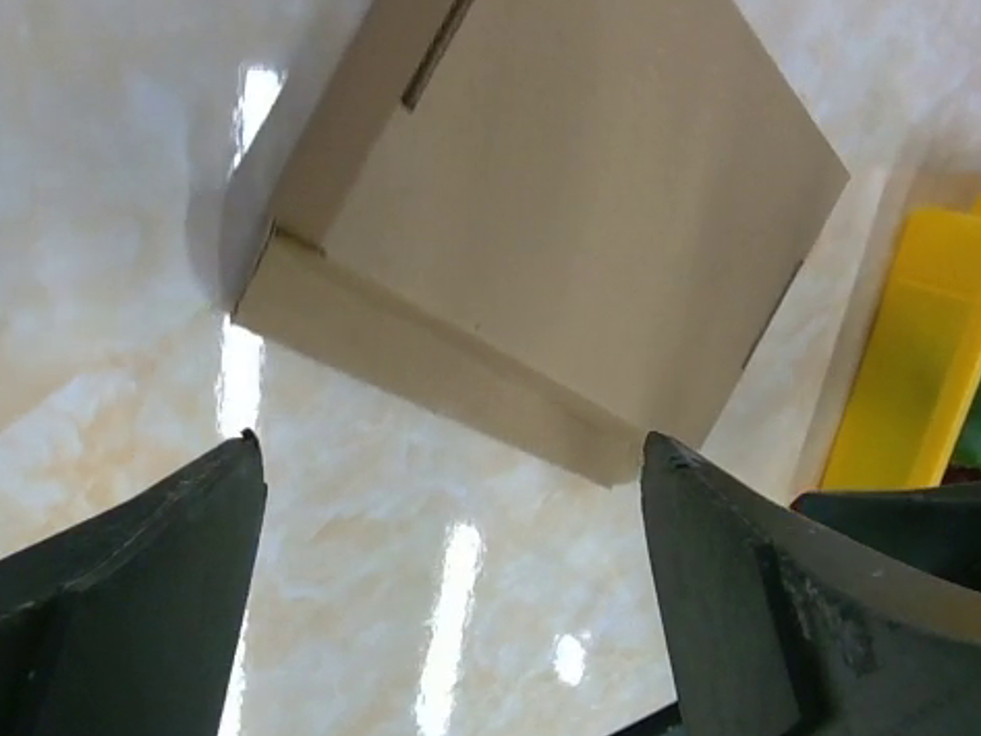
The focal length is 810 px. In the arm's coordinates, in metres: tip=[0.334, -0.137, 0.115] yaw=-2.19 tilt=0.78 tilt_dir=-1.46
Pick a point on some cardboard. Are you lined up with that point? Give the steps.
Cardboard: at (561, 187)
Where the gripper would land, going straight down: (237, 312)
Error right in the picture ≈ 0.085 m
Error up in the picture ≈ 0.030 m
Picture right, in the arm's axes = (cos(yaw), sin(yaw)) = (cos(-2.19), sin(-2.19)) = (-0.580, -0.814)
Picture up, in the arm's axes = (-sin(yaw), cos(yaw)) = (0.814, -0.580)
Move = error right × picture right + error up × picture up = 0.085 × (-0.580, -0.814) + 0.030 × (0.814, -0.580) = (-0.025, -0.087) m
New position = tip + move = (0.334, -0.137) + (-0.025, -0.087) = (0.309, -0.224) m
Length of the move = √((-0.025)² + (-0.087)²) = 0.091 m
Lined up (within 0.02 m)? 0.091 ≥ 0.02, so no
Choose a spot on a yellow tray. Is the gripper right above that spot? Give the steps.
Yellow tray: at (961, 260)
Where the gripper would land, going straight down: (237, 312)
Error right in the picture ≈ 0.360 m
Error up in the picture ≈ -0.036 m, after correcting for the viewing angle (in raw pixels, the point is above the landing spot)
Picture right, in the arm's axes = (cos(yaw), sin(yaw)) = (cos(-2.19), sin(-2.19)) = (-0.580, -0.814)
Picture up, in the arm's axes = (-sin(yaw), cos(yaw)) = (0.814, -0.580)
Move = error right × picture right + error up × picture up = 0.360 × (-0.580, -0.814) + (-0.036) × (0.814, -0.580) = (-0.238, -0.272) m
New position = tip + move = (0.334, -0.137) + (-0.238, -0.272) = (0.096, -0.409) m
Length of the move = √((-0.238)² + (-0.272)²) = 0.361 m
Lined up (within 0.02 m)? 0.361 ≥ 0.02, so no
